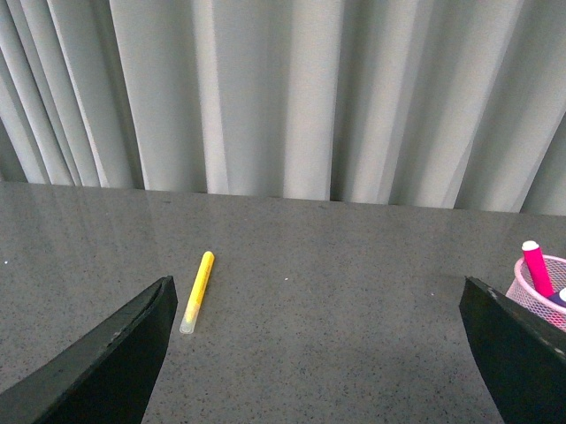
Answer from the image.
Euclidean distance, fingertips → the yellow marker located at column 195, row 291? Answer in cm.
35.5 cm
